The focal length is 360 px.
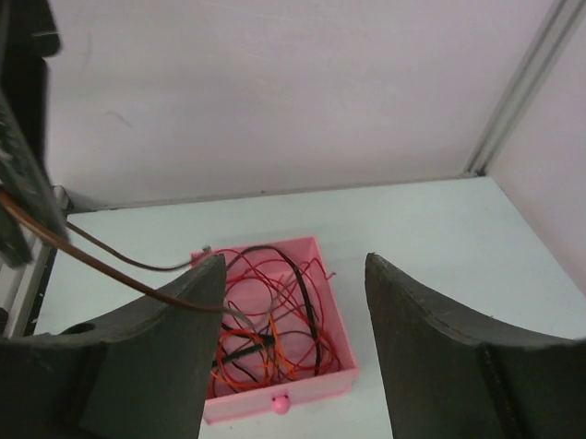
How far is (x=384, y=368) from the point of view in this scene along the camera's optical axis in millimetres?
120

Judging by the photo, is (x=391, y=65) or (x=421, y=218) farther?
(x=421, y=218)

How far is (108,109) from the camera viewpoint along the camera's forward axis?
19.35 inches

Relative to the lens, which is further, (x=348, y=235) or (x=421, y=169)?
(x=421, y=169)

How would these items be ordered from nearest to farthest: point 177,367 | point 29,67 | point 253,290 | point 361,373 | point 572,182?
point 177,367 < point 29,67 < point 361,373 < point 253,290 < point 572,182

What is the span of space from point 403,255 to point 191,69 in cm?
38.6

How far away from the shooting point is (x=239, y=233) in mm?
528

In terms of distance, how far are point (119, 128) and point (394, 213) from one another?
1.420ft

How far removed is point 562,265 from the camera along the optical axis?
20.81 inches

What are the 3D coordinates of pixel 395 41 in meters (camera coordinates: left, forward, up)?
(-0.138, 0.479, 0.240)

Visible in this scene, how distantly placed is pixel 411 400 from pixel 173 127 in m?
0.52

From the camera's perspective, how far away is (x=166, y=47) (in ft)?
1.45

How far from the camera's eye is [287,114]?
541 mm

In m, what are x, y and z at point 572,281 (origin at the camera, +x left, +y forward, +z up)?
(-0.401, 0.508, -0.090)

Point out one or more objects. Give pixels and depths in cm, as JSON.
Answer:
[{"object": "pink tray", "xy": [320, 384], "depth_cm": 33.5}]

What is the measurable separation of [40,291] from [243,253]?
27.6cm

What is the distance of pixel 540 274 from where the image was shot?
1.682 feet

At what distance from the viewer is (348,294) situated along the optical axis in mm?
471
